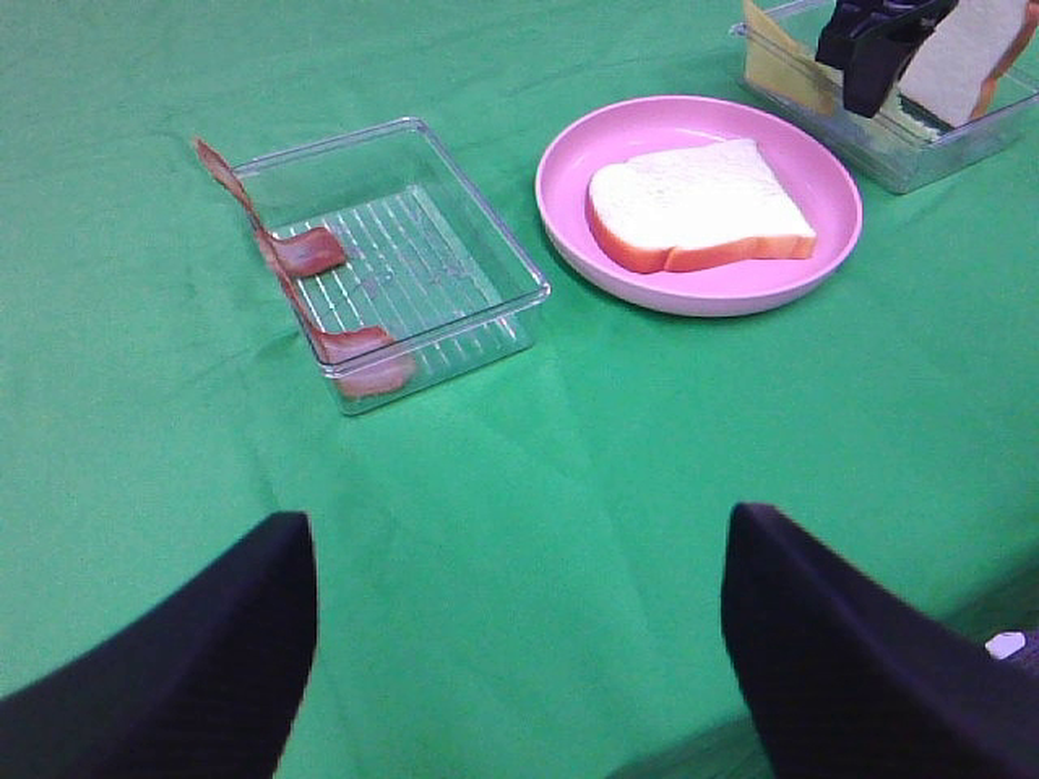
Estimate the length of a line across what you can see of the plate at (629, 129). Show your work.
Real size ≈ 20.7 cm
Edge pixels: (538, 206), (861, 206)
Size in pixels = 861 − 538 = 323 px
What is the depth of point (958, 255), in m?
0.53
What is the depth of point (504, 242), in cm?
47.1
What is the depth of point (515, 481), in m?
0.42
